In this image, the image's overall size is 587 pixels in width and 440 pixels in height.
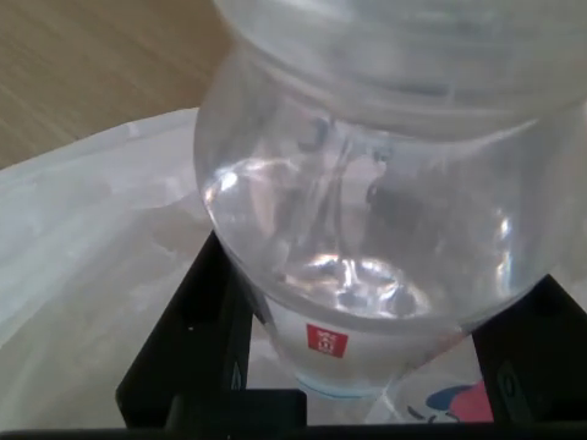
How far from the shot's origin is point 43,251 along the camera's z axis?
189 mm

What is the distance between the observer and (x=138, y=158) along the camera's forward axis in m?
0.217

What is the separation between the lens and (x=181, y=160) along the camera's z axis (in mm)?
217

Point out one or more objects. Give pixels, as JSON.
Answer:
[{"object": "bag", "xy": [61, 269]}, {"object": "bottle", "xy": [402, 209]}]

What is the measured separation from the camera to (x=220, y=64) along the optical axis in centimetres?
25.4

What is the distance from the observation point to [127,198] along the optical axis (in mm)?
206
